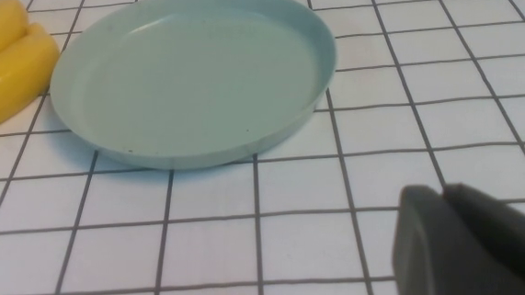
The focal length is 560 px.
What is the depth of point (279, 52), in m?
0.398
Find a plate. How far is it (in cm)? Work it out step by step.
Location: (195, 78)
Edges: (52, 78), (329, 78)
Span in pixels = 329 - 52 = 277 px
True span ≈ 18.6 cm
Distance = focal length × true span / span in pixels = 560 × 18.6 / 277 = 37.6 cm
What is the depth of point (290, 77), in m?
0.374
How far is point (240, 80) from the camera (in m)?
0.378
